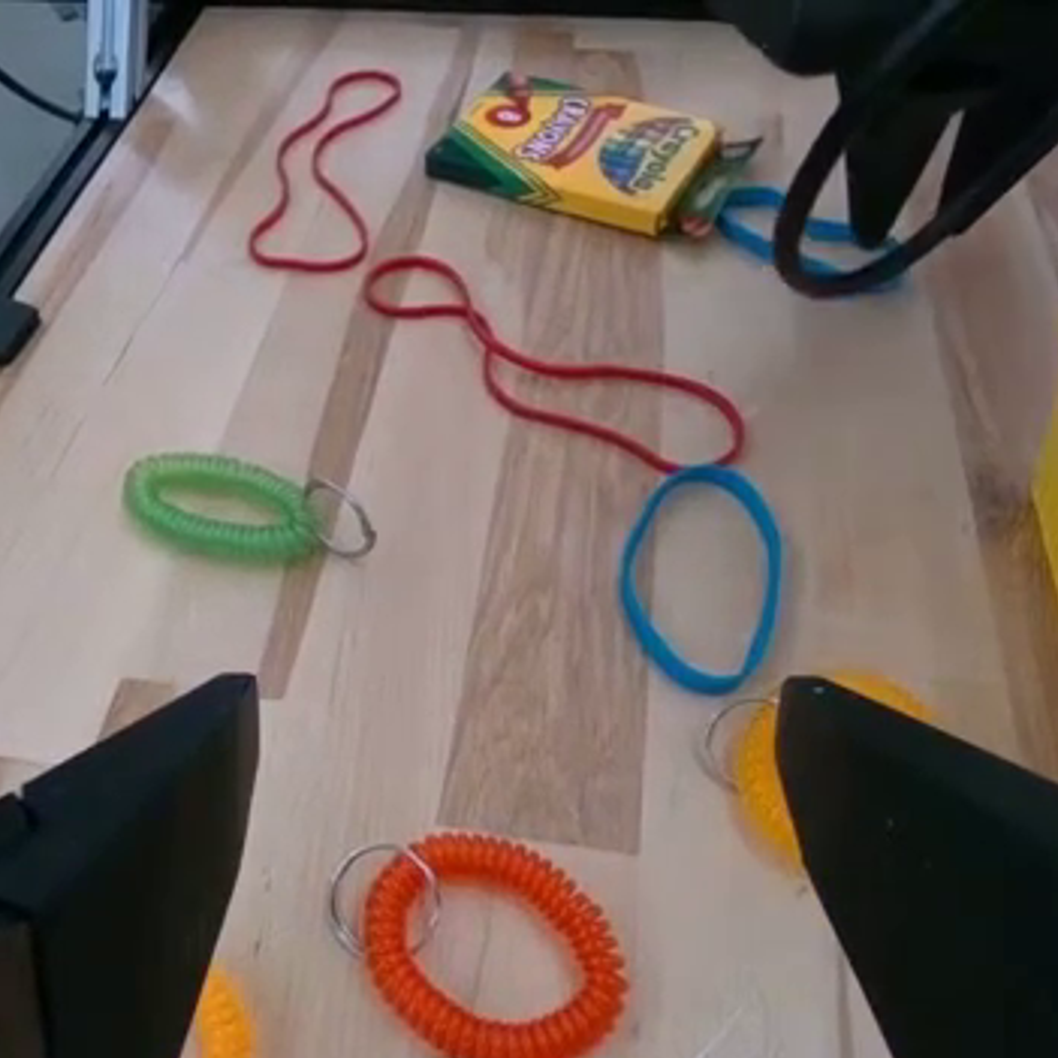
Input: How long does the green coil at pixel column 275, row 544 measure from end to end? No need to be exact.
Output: Approximately 2 inches.
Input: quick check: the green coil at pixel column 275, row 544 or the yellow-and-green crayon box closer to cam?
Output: The green coil.
